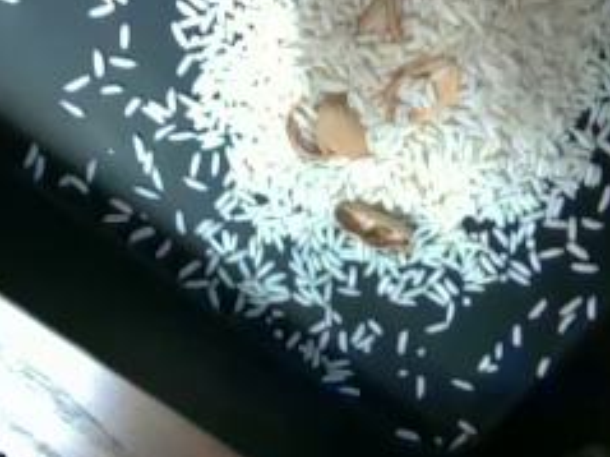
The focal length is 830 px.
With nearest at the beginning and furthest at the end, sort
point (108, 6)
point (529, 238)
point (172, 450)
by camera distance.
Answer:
point (108, 6) < point (529, 238) < point (172, 450)

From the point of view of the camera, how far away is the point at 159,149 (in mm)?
207

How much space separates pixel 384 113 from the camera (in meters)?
0.203

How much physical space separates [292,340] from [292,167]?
0.049 meters

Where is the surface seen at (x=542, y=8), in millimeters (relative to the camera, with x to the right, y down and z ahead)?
(56, -52, 197)

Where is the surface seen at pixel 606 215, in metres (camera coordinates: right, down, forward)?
(0.078, -0.003, 0.218)

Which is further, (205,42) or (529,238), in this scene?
(529,238)

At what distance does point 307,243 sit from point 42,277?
67 millimetres

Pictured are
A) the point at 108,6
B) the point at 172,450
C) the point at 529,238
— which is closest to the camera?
the point at 108,6

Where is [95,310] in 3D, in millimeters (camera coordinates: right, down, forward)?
(-49, 19, 194)

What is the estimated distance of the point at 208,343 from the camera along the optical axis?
21.6cm

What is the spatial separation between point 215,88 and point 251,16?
1.9 cm

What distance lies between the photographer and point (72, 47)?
7.79 inches

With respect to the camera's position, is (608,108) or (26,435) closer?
(608,108)

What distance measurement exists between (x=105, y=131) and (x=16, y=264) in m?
0.041

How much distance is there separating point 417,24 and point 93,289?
10.0 cm

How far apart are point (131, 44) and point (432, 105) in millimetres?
75

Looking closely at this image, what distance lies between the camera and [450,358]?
23.0 centimetres

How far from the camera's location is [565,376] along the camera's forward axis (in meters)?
0.231

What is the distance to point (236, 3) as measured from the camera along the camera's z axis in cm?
19.5

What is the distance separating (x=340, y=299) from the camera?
223 millimetres

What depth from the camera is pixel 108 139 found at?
20.6 centimetres

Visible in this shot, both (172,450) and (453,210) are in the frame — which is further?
(172,450)
